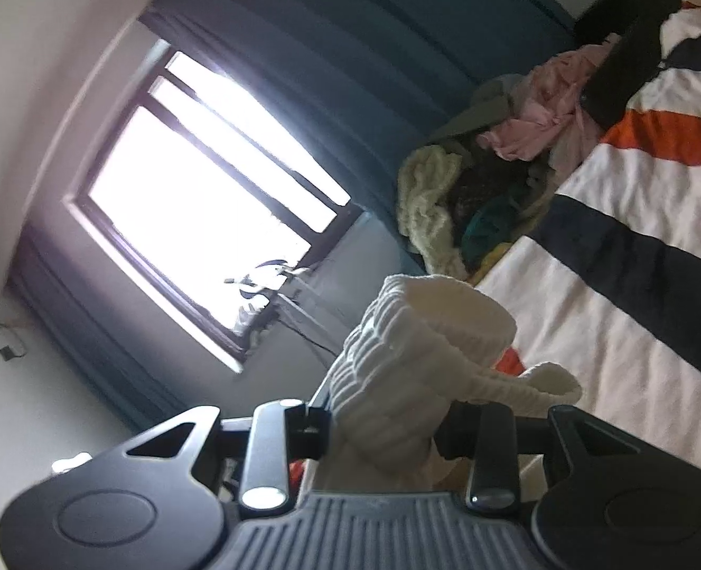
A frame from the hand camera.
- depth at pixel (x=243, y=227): 1.9 m.
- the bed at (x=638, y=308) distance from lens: 0.3 m.
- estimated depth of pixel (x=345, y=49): 1.5 m.
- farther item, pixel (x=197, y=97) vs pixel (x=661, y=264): Pixel (x=197, y=97).
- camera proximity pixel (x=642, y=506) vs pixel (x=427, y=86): Pixel (x=642, y=506).
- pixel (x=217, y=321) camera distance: 2.0 m.
